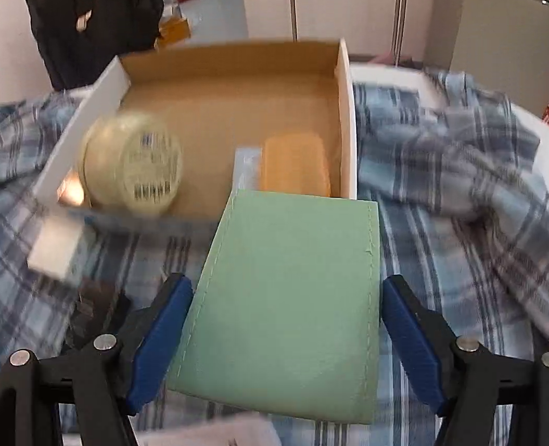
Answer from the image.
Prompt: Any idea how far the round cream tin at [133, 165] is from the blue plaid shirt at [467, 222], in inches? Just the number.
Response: 8.7

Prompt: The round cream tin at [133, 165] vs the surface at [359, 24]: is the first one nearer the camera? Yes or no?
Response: yes

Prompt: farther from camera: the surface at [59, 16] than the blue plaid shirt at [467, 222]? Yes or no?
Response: yes

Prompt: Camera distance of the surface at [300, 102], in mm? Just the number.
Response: 265

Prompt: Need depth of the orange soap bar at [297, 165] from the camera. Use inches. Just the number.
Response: 7.4

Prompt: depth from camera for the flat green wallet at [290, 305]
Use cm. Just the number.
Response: 10.9

